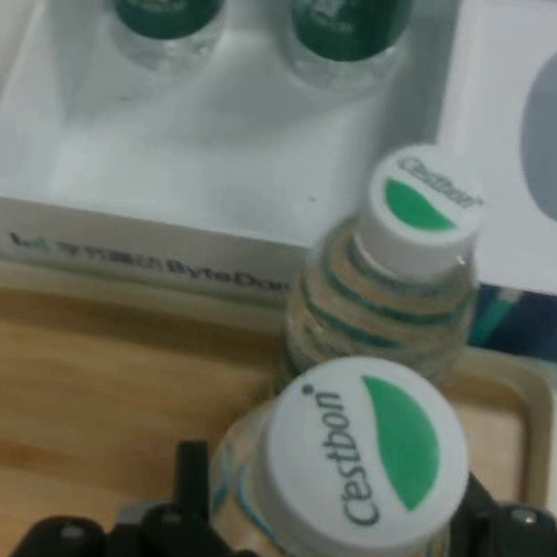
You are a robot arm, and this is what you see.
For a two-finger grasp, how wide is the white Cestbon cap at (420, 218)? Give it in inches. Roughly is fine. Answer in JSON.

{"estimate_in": 1}

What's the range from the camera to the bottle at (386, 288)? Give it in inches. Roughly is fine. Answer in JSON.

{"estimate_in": 10}

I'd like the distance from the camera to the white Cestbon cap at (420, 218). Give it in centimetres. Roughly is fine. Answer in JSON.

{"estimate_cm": 22}

